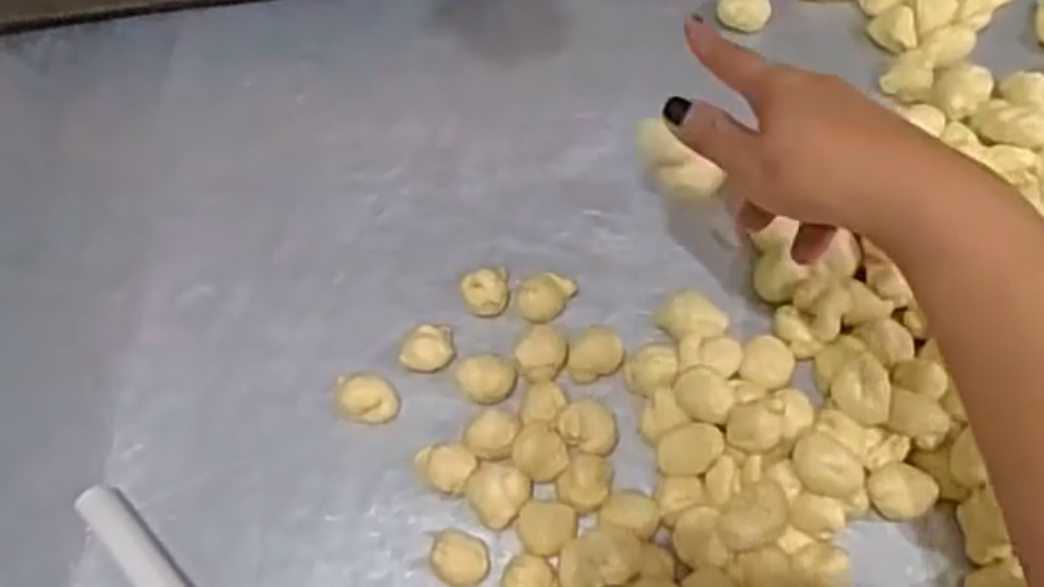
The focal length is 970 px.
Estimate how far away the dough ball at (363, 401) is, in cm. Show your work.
Edge pixels: (334, 398), (400, 398)
True size ≈ 3.6 cm
Size in pixels = 400 - 334 = 66 px
Distance = focal length * true size / size in pixels = 970 * 3.6 / 66 = 52.9 cm
